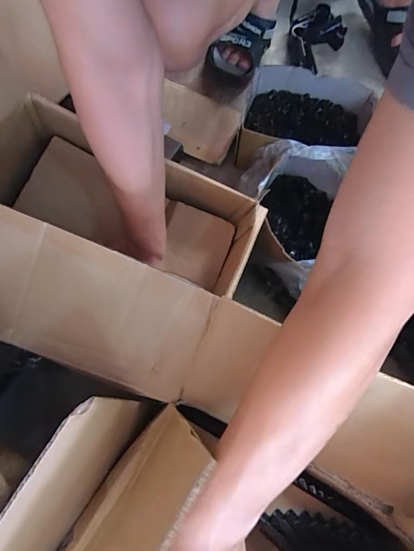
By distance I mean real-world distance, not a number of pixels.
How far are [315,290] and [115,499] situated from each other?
296 millimetres

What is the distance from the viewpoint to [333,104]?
58.7 cm

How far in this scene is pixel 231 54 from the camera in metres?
0.659

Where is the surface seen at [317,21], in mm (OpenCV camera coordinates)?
(222, -513, 673)

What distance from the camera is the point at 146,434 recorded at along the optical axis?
14.44 inches

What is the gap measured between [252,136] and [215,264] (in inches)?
8.11

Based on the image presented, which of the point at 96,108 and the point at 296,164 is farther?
the point at 296,164

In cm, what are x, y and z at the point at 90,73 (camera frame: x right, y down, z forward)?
(-9.5, -16.5, 27.3)

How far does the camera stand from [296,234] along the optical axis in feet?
1.850

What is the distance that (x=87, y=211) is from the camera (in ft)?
1.573

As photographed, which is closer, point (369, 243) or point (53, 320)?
point (369, 243)

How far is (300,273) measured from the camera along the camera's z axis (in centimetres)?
46.0

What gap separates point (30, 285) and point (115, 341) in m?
0.104

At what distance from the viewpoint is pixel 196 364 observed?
13.92 inches

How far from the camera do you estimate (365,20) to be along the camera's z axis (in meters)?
0.697

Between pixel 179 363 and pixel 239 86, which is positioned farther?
pixel 239 86

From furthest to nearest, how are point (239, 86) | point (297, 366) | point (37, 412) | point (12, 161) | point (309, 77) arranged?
point (239, 86)
point (309, 77)
point (37, 412)
point (12, 161)
point (297, 366)

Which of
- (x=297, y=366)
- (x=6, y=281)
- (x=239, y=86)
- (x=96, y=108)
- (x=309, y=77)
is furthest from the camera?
(x=239, y=86)

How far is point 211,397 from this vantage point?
14.29 inches

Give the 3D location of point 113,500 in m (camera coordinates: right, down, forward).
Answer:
(-0.094, 0.228, 0.339)

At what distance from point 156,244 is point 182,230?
0.235 ft

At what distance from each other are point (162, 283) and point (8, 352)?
30.2 cm

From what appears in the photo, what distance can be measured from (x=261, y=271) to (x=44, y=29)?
461mm
